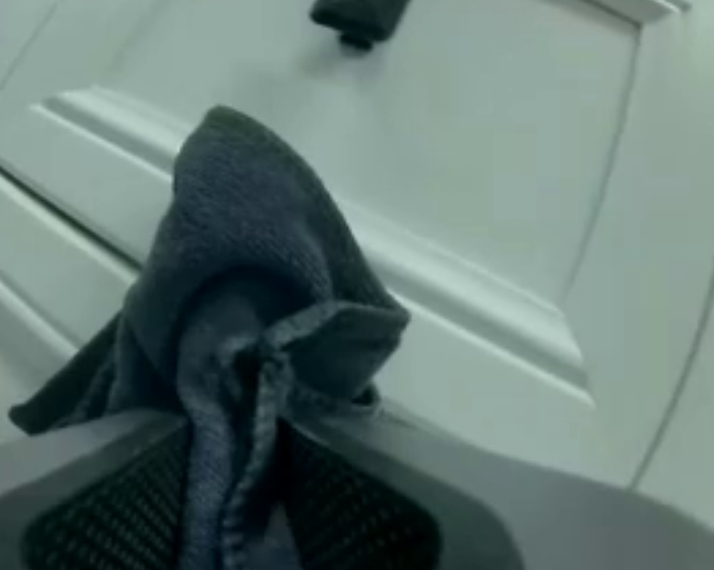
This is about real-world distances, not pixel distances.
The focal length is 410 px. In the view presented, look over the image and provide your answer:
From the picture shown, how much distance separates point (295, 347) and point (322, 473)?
1.20 inches

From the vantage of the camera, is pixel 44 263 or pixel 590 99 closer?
pixel 44 263

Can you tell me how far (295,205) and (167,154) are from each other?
5.2 centimetres

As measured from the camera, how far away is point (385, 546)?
80 millimetres

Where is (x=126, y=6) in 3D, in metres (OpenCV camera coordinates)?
(-0.091, -0.115, 0.126)

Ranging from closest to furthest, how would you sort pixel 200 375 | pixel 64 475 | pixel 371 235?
pixel 64 475 → pixel 200 375 → pixel 371 235

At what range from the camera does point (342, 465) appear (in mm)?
87

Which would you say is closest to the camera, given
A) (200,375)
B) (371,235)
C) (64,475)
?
(64,475)

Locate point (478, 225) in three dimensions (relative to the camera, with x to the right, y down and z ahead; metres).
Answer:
(0.037, -0.018, 0.127)

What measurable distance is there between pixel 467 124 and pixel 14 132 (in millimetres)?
172

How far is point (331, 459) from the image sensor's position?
0.09 meters

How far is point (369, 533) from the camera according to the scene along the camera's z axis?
8.3 centimetres

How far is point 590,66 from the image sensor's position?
13.4 cm

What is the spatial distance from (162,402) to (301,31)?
0.13 meters

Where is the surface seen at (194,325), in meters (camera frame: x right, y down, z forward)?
(-0.041, 0.011, 0.100)

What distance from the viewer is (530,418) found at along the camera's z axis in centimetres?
11.8

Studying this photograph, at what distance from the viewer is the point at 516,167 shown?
130mm

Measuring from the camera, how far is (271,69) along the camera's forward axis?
0.13m

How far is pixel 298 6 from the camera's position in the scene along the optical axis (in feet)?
0.43

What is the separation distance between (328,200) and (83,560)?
0.328 feet

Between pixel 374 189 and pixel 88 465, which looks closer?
pixel 88 465

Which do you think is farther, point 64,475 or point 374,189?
point 374,189

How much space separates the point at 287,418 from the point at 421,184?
0.259 ft
